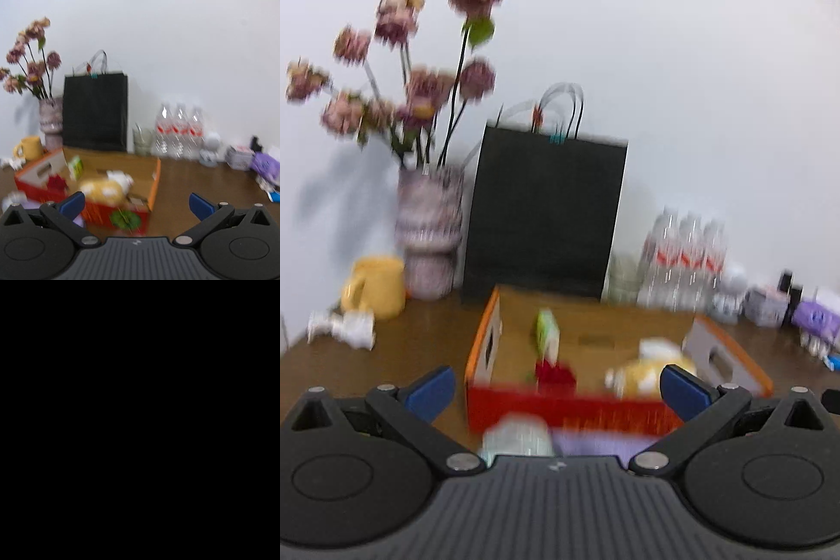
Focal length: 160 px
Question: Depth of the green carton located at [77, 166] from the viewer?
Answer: Approximately 454 mm.

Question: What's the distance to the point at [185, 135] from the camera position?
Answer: Approximately 607 mm.

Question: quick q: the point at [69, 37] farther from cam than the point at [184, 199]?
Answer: Yes.

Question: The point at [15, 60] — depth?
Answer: Approximately 464 mm.

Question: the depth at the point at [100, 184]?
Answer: Approximately 329 mm.

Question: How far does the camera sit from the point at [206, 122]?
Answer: Approximately 632 mm.

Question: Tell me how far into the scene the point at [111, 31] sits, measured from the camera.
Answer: Approximately 583 mm.

